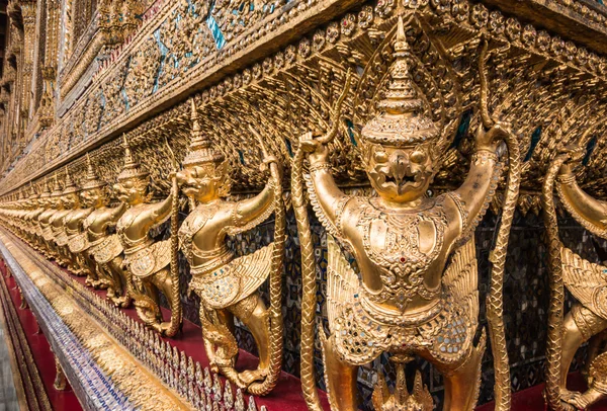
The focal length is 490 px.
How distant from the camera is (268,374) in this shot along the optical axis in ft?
3.51

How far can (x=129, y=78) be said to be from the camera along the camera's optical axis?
2090mm

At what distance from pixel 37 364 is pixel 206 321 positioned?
2455mm

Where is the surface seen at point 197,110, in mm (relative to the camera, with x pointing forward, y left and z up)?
(1410, 301, 270)

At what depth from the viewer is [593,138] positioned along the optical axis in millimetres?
1184

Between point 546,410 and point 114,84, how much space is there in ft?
7.12

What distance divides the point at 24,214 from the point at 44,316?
3.46 m

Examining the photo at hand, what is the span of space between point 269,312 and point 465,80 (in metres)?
0.63

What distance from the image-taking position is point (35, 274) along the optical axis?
3236 mm

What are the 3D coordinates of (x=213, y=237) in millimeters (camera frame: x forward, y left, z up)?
(1124, 203, -72)

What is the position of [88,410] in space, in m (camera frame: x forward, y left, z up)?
(1.27, 0.55, -0.52)

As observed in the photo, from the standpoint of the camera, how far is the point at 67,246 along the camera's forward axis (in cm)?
290

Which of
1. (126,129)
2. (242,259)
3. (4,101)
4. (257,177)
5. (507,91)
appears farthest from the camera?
(4,101)

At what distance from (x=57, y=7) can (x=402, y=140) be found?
23.2ft

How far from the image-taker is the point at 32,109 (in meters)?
9.48

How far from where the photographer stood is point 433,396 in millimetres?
978

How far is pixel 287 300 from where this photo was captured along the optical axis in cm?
130

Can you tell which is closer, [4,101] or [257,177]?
[257,177]

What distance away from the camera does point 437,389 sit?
3.19ft

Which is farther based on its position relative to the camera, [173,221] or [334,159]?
[173,221]

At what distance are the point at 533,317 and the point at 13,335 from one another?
14.1ft

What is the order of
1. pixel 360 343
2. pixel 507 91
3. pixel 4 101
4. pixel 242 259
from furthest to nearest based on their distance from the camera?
1. pixel 4 101
2. pixel 242 259
3. pixel 507 91
4. pixel 360 343

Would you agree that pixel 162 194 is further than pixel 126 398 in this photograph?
Yes
